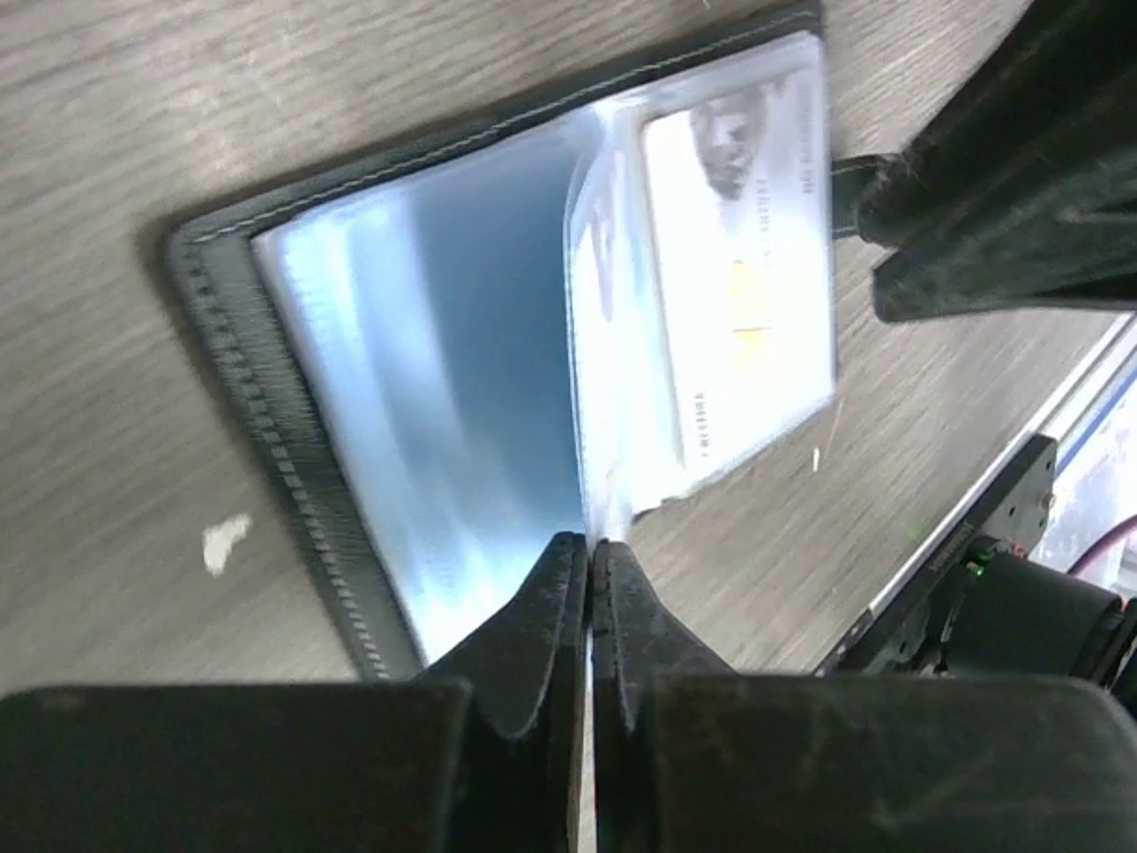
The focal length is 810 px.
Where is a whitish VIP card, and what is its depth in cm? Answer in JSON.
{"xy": [734, 154], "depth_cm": 17.8}
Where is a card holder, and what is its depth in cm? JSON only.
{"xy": [462, 303], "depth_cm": 14.9}
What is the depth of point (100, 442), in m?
0.116
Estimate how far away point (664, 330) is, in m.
0.181
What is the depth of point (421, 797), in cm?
3.2
